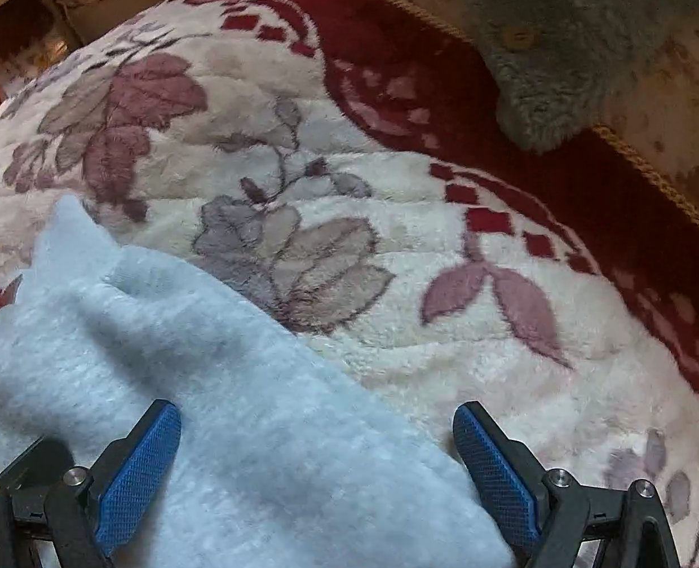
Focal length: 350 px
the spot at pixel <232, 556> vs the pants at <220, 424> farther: The pants at <220, 424>
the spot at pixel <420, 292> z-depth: 158 millimeters
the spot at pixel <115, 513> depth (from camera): 52 millimeters
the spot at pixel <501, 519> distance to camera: 67 millimeters
